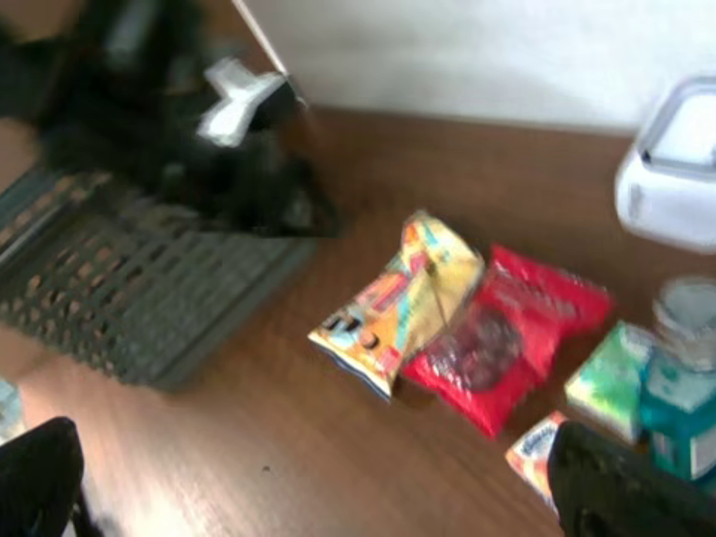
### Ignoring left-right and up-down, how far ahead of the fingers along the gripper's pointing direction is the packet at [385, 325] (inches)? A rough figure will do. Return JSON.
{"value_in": 13}

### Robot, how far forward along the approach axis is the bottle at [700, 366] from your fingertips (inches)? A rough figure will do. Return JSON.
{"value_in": 5}

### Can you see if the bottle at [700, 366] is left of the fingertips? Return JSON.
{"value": false}

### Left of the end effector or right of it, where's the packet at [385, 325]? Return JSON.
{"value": "right"}

